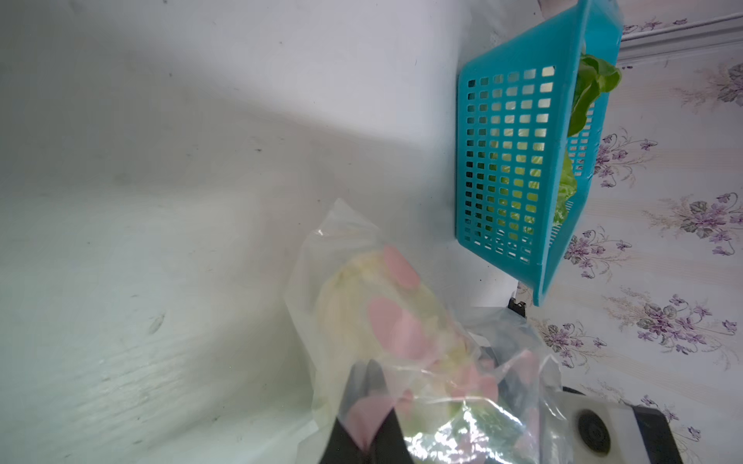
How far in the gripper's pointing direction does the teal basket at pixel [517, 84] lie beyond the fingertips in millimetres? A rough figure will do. 186
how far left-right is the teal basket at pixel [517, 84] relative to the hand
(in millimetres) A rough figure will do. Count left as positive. -128
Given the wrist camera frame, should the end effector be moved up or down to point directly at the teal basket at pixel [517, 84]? up
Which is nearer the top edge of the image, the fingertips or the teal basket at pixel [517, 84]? the teal basket at pixel [517, 84]
